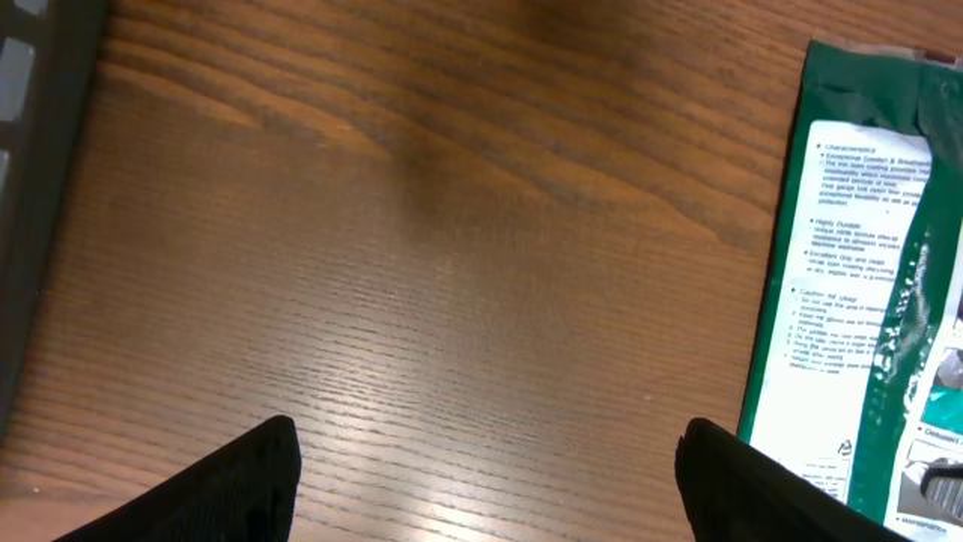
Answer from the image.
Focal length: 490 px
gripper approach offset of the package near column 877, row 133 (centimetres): 16.9
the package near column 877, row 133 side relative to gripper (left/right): right
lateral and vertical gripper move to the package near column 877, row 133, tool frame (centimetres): 18.9 right, 3.0 up
